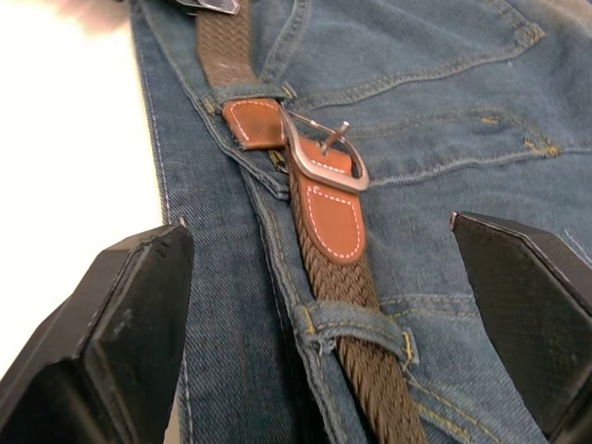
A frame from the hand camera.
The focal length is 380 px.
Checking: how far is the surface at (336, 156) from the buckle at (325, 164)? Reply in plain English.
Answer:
Around 11 mm.
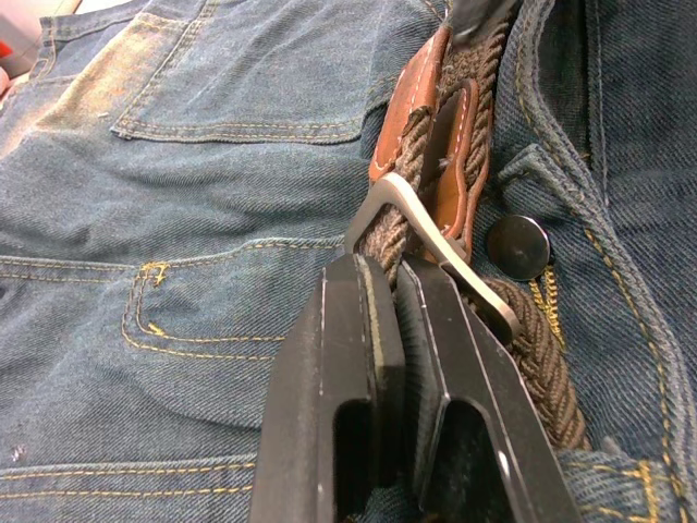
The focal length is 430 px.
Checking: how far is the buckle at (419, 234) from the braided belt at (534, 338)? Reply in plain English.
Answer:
Around 30 mm.
